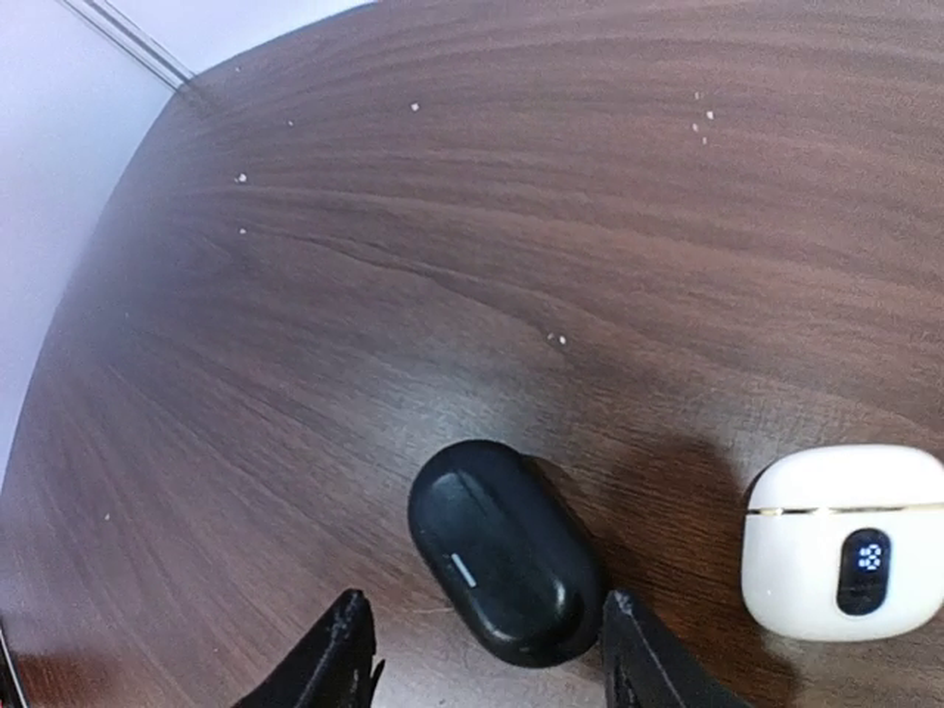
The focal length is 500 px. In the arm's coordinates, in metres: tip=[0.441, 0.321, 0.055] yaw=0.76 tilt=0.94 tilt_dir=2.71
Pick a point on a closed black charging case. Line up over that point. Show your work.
Closed black charging case: at (505, 550)
Spot straight below the gripper: (519, 611)
Error right in the image ≈ -0.003 m
Error up in the image ≈ 0.015 m
Image right, in the arm's axes = (cos(yaw), sin(yaw)) = (cos(0.76), sin(0.76)) = (0.725, 0.689)
Image up, in the arm's axes = (-sin(yaw), cos(yaw)) = (-0.689, 0.725)
Move = error right · image right + error up · image up = -0.003 · (0.725, 0.689) + 0.015 · (-0.689, 0.725) = (-0.013, 0.009) m
Goal = tip + move = (0.441, 0.321) + (-0.013, 0.009) = (0.428, 0.330) m
Distance to move = √((-0.013)² + 0.009²) = 0.016 m
Lined up already (within 0.02 m)? 0.016 < 0.02, so yes
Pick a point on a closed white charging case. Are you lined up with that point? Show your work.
Closed white charging case: at (844, 540)
Spot straight below the gripper: (519, 611)
Error right in the image ≈ 0.074 m
Error up in the image ≈ 0.008 m
Image right, in the arm's axes = (cos(yaw), sin(yaw)) = (cos(0.76), sin(0.76)) = (0.725, 0.689)
Image up, in the arm's axes = (-sin(yaw), cos(yaw)) = (-0.689, 0.725)
Move = error right · image right + error up · image up = 0.074 · (0.725, 0.689) + 0.008 · (-0.689, 0.725) = (0.048, 0.057) m
Goal = tip + move = (0.441, 0.321) + (0.048, 0.057) = (0.489, 0.378) m
Distance to move = √(0.048² + 0.057²) = 0.075 m
Lined up (within 0.02 m)? 0.075 ≥ 0.02, so no
